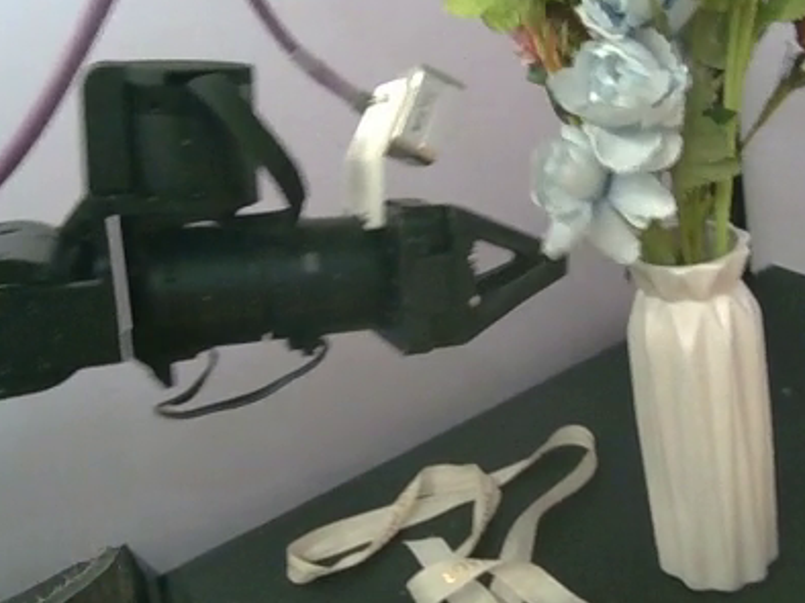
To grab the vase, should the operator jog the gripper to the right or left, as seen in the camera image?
Right

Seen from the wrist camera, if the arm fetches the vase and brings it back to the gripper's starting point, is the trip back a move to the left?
Yes

